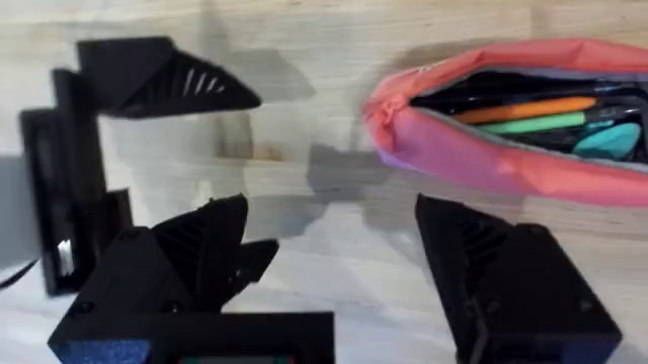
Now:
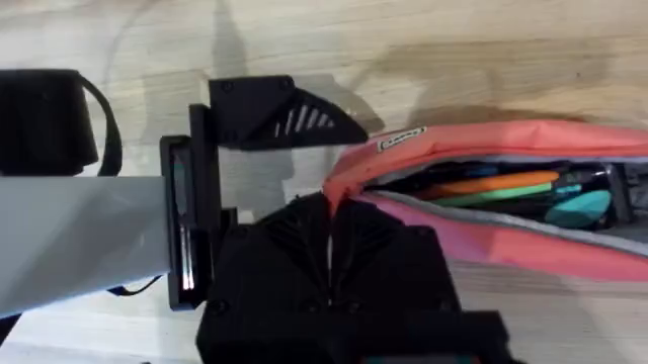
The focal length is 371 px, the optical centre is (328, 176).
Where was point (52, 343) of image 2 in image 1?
hidden
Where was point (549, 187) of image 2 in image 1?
[581, 121]
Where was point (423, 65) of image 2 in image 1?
[471, 0]
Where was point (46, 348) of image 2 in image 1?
hidden
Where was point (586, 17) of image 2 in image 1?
out of view
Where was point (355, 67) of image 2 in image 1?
out of view
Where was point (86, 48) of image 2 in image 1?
out of view
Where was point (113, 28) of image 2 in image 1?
out of view
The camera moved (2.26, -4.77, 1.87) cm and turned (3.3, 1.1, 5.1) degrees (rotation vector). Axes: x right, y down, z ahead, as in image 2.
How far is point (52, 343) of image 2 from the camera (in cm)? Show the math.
Same point in image 1: hidden, so can't triangulate
Estimated depth ≈ 42.9 cm
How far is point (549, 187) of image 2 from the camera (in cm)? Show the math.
Same point in image 1: (581, 121)
Lens distortion: small
With the camera's turn undone = (581, 121) rotated by (-3.3, -1.1, -5.1) degrees = (564, 122)
Disparity in y = 122 - 187 = -65 px
Pixels from centre = 122 - 176 = -54 px
Depth = (focal length × move down - pixels from centre × move ahead) / disparity = (371 × (-4.77) - (-54) × 1.87) / (-65) = (-1769.67 - (-100.98)) / (-65) = -1668.69 / (-65) = 25.7 cm
